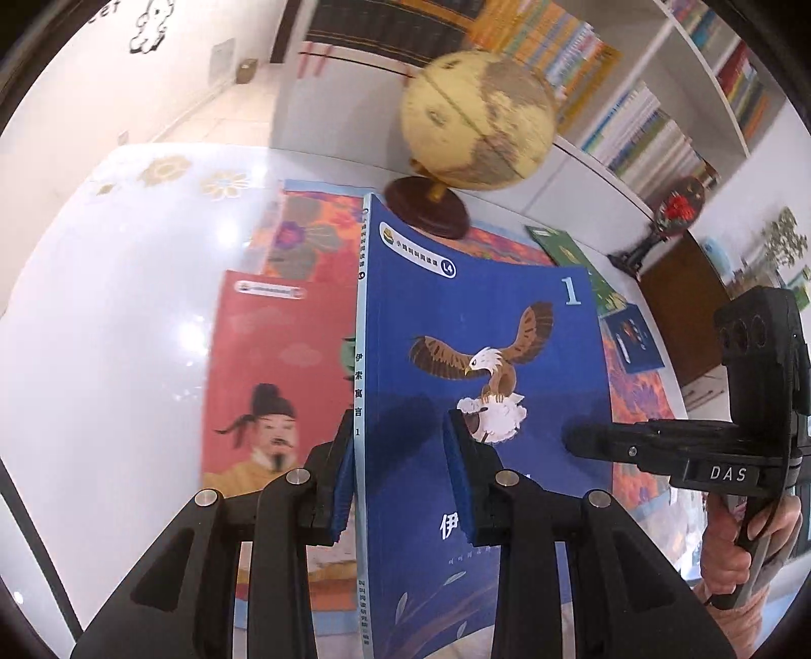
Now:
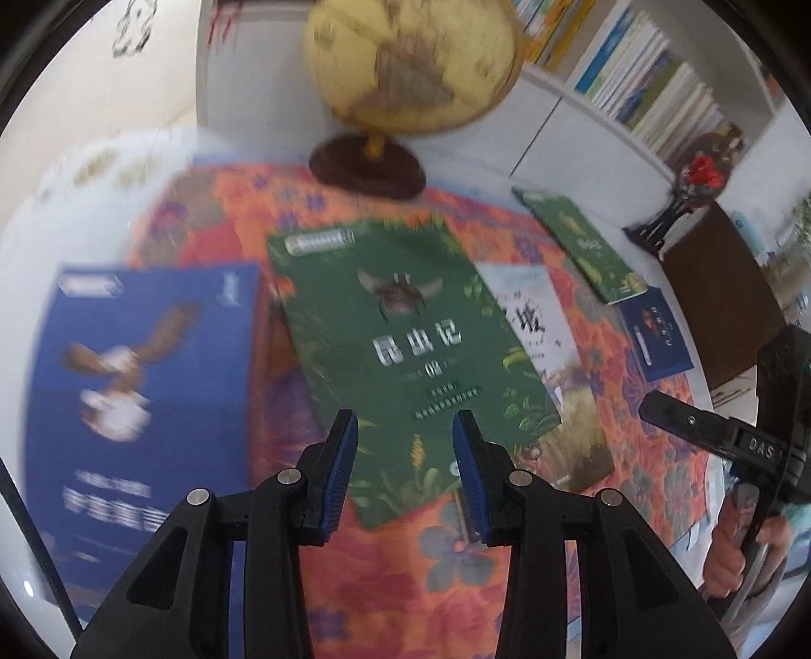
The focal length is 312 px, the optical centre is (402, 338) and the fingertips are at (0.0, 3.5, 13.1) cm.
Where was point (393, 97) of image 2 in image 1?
[479, 173]
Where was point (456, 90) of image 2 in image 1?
[522, 173]
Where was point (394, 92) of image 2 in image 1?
[481, 170]
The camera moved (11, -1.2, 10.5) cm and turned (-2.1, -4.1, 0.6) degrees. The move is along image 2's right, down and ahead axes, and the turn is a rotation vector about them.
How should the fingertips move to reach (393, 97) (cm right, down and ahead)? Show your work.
Same point in image 1: (479, 173)
Lens distortion: too large to triangulate
Estimated depth ~ 18.3 cm
Right of the camera ~ -0.7 cm
Down from the camera ~ -18.1 cm
Offset = (right, down, depth) - fingertips = (-0.7, -18.1, 18.3) - (0.0, 3.5, 13.1) = (-0.7, -21.6, 5.2) cm
If I closed now, would that point be between the fingertips? no
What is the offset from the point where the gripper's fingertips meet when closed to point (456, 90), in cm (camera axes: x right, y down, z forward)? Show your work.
Same point in image 1: (522, 173)
Lens distortion: too large to triangulate
Estimated depth ~ 17.8 cm
Right of the camera ~ 4.1 cm
Down from the camera ~ -18.7 cm
Offset = (right, down, depth) - fingertips = (4.1, -18.7, 17.8) - (0.0, 3.5, 13.1) = (4.1, -22.2, 4.7) cm
If I closed now, would that point be between the fingertips? no
